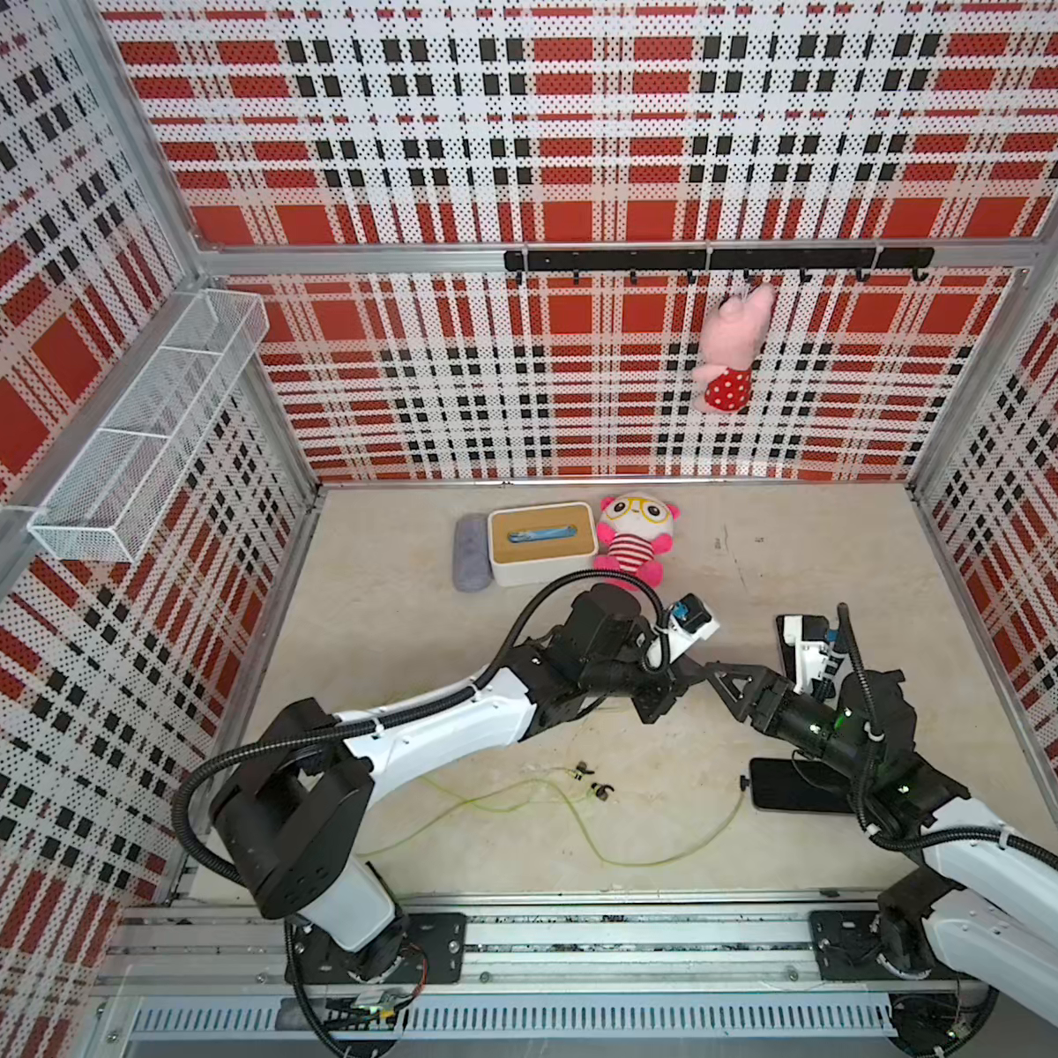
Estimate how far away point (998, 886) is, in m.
0.526
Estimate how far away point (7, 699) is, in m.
0.628
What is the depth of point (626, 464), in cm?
126.6
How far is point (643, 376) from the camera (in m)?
1.115
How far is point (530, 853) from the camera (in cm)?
82.8
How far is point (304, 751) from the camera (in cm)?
49.5
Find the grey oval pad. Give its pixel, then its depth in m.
(473, 571), 1.073 m
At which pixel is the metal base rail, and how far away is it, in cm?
(614, 971), 74.4 cm
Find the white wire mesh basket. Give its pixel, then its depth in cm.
(104, 506), 69.6 cm
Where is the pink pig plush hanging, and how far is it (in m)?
(724, 382), 0.994 m
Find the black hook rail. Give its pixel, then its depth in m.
(749, 261), 0.890 m
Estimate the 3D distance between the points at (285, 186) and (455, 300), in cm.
25.7
